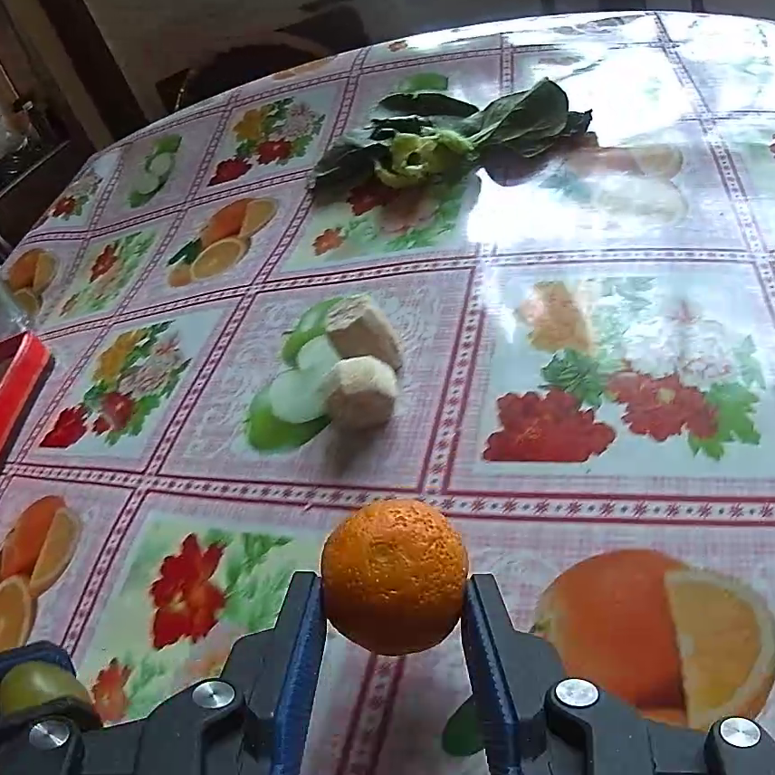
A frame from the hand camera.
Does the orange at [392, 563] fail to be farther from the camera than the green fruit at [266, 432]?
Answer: yes
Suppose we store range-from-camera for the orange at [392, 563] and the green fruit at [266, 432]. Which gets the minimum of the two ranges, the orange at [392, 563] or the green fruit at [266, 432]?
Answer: the orange
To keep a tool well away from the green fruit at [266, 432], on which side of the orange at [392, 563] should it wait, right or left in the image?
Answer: right
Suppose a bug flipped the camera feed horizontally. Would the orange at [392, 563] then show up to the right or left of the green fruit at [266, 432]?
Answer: left
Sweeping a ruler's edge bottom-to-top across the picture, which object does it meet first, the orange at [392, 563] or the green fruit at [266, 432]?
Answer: the orange
